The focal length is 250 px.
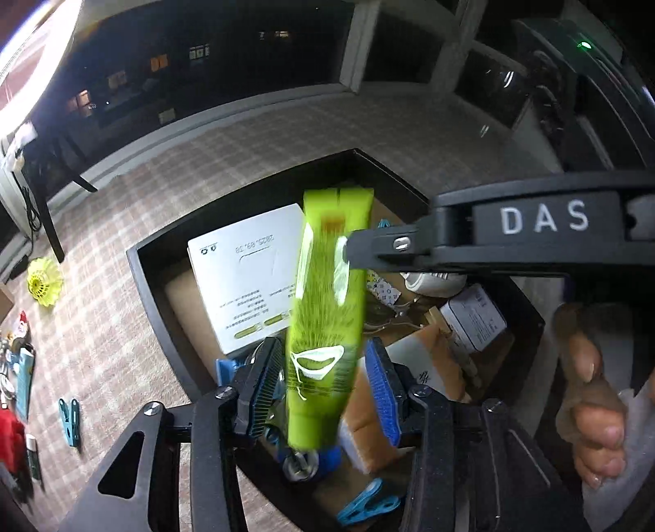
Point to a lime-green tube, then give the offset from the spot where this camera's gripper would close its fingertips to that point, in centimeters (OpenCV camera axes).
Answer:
[328,327], offset (0.2, -1.0, -0.9)

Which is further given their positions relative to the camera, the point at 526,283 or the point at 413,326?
the point at 526,283

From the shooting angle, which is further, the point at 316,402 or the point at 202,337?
the point at 202,337

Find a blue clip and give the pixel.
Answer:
(70, 415)

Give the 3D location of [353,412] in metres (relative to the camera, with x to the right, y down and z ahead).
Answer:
(0.021, 0.094, 0.159)

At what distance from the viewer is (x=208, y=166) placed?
348 millimetres

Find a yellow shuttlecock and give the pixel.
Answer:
[43, 282]

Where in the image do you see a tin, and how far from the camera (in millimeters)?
[475, 319], 237 millimeters

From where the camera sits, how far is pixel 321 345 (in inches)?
4.66

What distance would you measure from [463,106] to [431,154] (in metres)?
0.807

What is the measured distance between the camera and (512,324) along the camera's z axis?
0.834 feet

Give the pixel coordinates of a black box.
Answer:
(158, 287)

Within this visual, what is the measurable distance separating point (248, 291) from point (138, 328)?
135mm

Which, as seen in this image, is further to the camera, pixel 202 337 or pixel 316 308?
pixel 202 337

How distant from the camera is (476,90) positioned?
841 mm

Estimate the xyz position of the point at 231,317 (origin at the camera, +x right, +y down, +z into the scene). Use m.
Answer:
(-0.075, 0.032, 0.194)

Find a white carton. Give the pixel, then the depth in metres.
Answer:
(246, 278), 0.213 metres

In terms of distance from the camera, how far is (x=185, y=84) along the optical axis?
34.3 cm

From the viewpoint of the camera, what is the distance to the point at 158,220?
0.924 ft

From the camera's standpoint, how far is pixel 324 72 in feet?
1.865

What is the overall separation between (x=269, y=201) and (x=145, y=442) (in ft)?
0.912

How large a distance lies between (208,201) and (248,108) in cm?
33.3

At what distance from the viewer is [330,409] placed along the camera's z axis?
111mm
